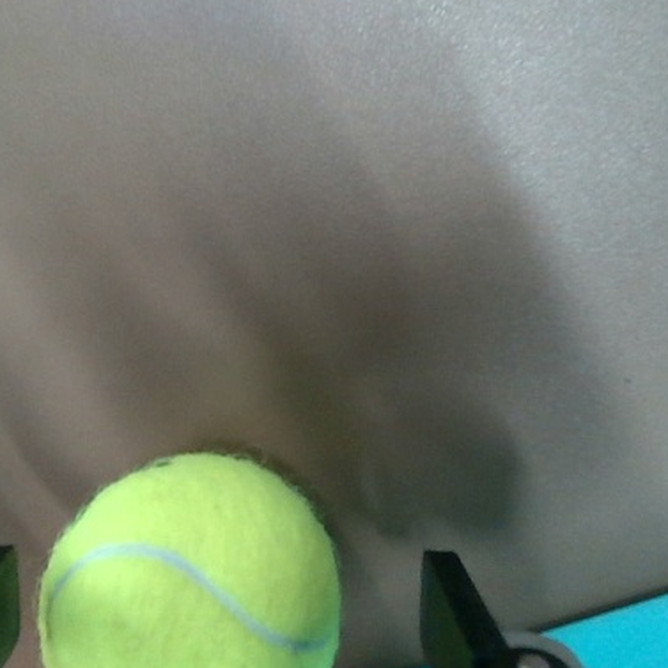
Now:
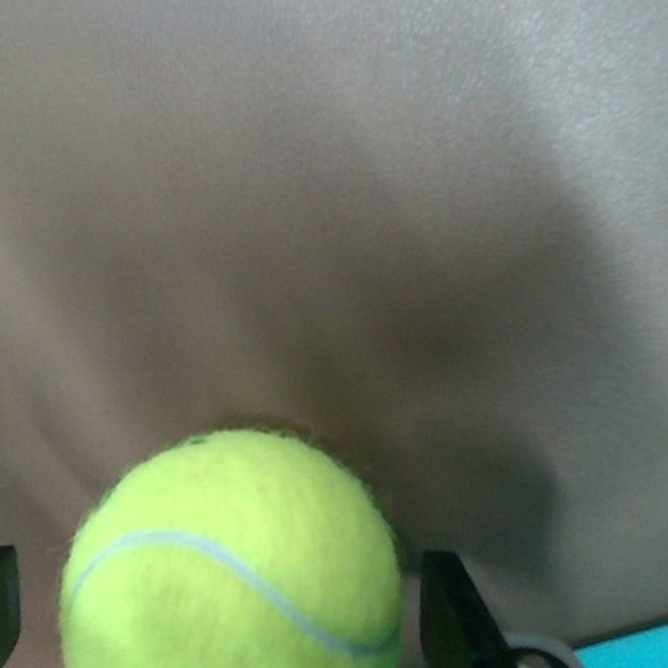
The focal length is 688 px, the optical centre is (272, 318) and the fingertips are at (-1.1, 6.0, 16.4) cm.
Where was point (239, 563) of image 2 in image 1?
[197, 571]
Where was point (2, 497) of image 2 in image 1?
out of view
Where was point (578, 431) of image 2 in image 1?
[533, 425]
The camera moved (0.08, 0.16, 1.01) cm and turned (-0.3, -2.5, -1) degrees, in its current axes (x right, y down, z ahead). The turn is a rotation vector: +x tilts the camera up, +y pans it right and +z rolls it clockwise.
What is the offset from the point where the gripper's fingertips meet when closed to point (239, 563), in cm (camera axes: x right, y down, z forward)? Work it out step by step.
Match in image 1: (197, 571)
Lens distortion: too large to triangulate
Estimated depth ~ 11.6 cm
Right of the camera = (x - centre x) * depth / focal length = (239 - 272) * 11.6 / 688 = -0.6 cm
Down from the camera = (y - centre y) * depth / focal length = (563 - 318) * 11.6 / 688 = 4.1 cm
From the fingertips = (right, down, depth) - fingertips = (-0.6, 4.1, 11.6) - (-1.1, 6.0, 16.4) = (0.5, -1.9, -4.8) cm
Between the fingers? no
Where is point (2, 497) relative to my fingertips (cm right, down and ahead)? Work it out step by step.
Match in image 1: out of view, so can't triangulate
Estimated depth ~ 18.1 cm
Right of the camera = (x - centre x) * depth / focal length = (2 - 272) * 18.1 / 688 = -7.1 cm
Down from the camera = (y - centre y) * depth / focal length = (497 - 318) * 18.1 / 688 = 4.7 cm
From the fingertips = (right, down, depth) - fingertips = (-7.1, 4.7, 18.1) - (-1.1, 6.0, 16.4) = (-6.0, -1.3, 1.7) cm
Between the fingers? no
